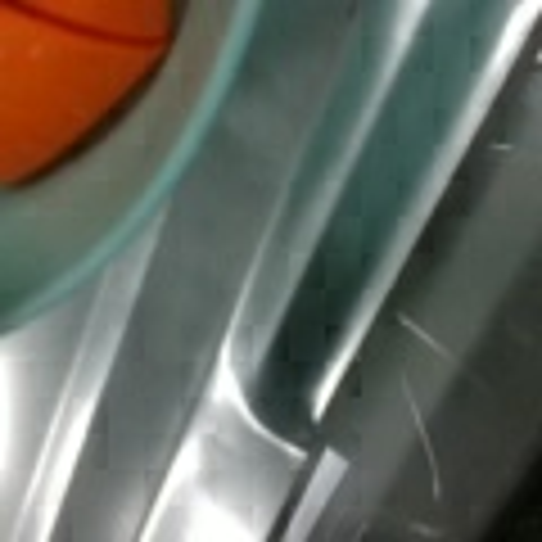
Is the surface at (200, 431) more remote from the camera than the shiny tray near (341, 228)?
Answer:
Yes.
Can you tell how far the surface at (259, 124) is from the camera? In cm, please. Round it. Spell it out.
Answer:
Twelve centimetres.
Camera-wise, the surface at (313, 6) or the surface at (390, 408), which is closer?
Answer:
The surface at (313, 6).
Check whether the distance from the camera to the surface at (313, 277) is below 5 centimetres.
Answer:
No.
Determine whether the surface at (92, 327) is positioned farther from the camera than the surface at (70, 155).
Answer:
Yes.
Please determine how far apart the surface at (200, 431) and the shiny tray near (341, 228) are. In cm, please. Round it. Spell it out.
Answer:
Five centimetres.
